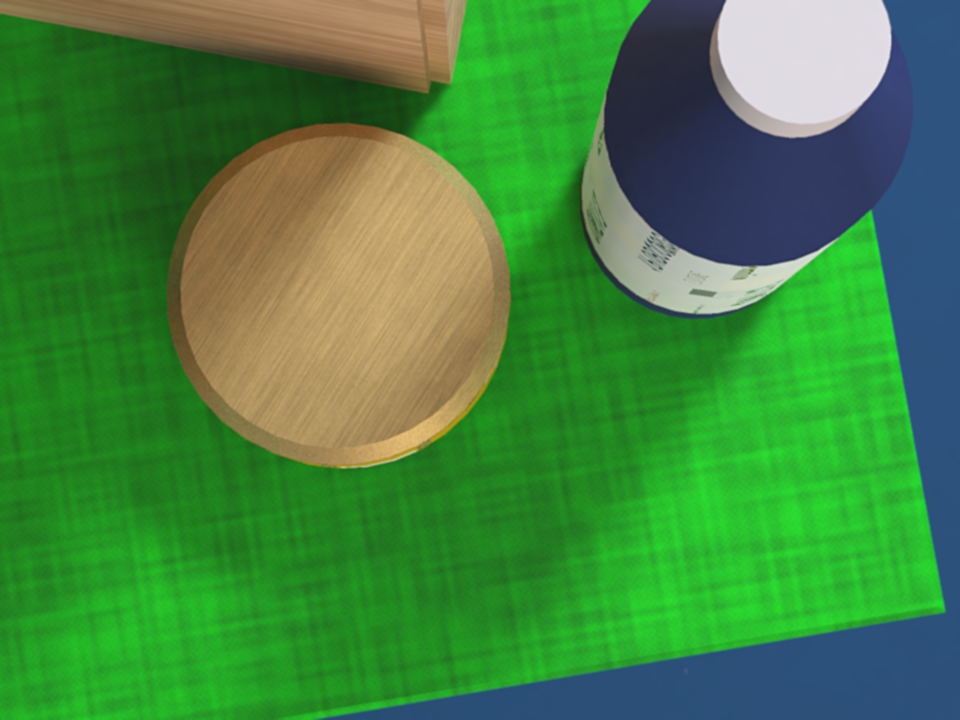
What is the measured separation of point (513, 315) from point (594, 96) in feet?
0.20

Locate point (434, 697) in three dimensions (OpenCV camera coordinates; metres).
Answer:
(-0.012, 0.087, 0.551)

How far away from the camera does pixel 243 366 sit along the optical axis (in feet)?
1.71

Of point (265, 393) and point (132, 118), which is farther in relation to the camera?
point (132, 118)

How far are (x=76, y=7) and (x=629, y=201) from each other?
0.17m

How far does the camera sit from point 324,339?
1.711 feet

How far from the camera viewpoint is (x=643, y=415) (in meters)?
0.56

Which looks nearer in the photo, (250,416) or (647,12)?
(647,12)

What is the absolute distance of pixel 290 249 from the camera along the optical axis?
1.716 ft

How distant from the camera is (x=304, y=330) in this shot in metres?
0.52

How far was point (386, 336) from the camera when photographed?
1.711ft

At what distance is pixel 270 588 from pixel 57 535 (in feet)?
0.19

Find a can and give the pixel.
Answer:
[339,295]

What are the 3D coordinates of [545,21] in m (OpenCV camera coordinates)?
(0.017, -0.089, 0.563)

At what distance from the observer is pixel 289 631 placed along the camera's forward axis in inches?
21.69

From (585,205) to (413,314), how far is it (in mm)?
52

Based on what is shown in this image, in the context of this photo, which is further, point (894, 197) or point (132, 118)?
point (894, 197)

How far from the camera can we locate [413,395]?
520 millimetres
